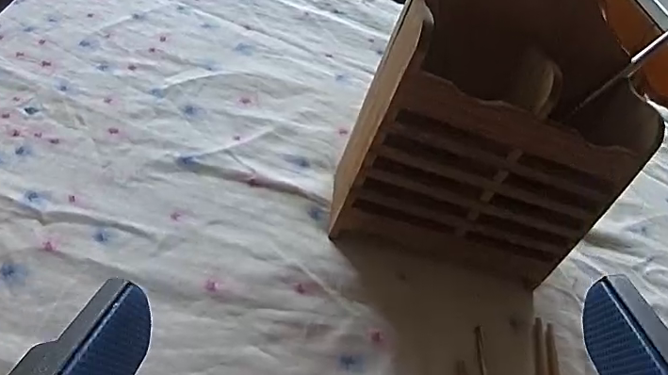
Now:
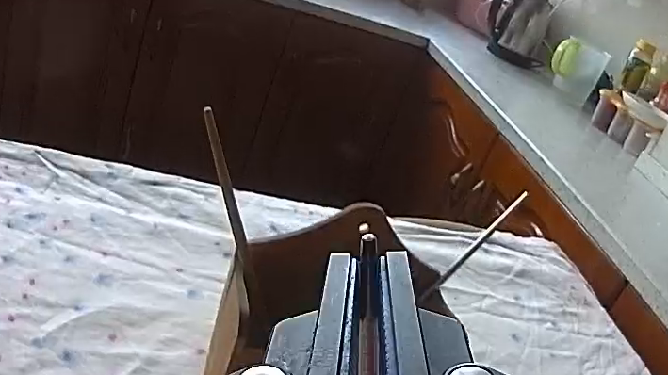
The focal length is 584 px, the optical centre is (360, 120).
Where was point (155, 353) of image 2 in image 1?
[292, 124]
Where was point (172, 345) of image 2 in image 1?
[312, 119]
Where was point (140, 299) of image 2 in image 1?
[282, 72]
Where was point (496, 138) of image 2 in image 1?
[651, 29]
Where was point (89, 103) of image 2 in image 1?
out of view
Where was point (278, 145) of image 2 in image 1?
hidden
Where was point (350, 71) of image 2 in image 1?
out of view
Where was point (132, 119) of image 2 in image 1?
out of view
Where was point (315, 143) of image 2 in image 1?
hidden
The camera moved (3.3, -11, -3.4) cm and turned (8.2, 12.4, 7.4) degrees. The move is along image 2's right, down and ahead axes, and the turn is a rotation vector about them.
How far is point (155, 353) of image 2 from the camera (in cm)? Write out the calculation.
In image 1: (292, 124)
Lens distortion: too large to triangulate
Depth by eye ≈ 40.1 cm
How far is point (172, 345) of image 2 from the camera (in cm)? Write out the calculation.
In image 1: (312, 119)
Lens distortion: too large to triangulate
Depth by eye ≈ 41.5 cm
